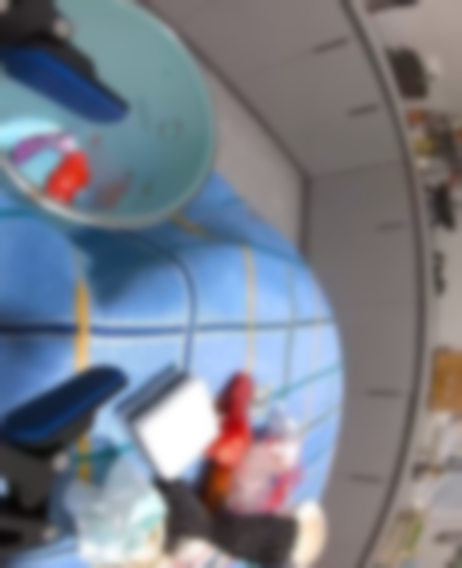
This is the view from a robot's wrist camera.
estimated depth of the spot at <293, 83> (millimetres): 1127
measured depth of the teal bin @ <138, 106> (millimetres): 294
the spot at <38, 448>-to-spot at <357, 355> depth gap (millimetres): 1307
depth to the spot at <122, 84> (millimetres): 274
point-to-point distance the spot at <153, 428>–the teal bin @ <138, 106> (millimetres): 325
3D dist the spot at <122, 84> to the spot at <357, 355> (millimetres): 1445
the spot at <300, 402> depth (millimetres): 375
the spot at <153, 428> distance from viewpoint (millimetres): 150
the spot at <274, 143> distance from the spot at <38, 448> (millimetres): 1765
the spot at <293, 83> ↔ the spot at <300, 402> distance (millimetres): 1307
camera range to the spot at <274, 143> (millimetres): 1580
